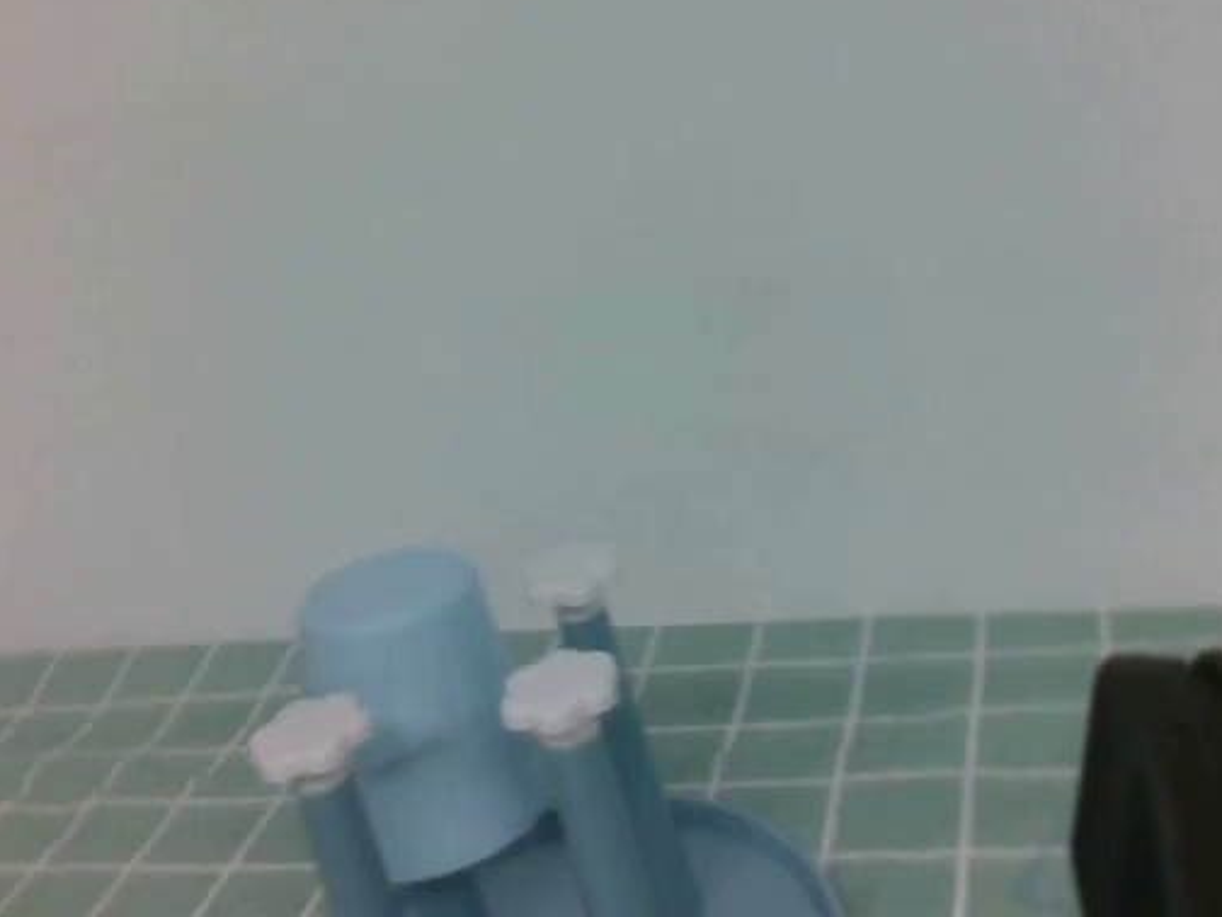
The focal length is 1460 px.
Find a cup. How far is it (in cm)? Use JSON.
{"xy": [418, 712], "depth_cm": 37.3}
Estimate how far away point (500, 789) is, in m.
0.388
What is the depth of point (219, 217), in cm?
57.5
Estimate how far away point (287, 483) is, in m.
0.625
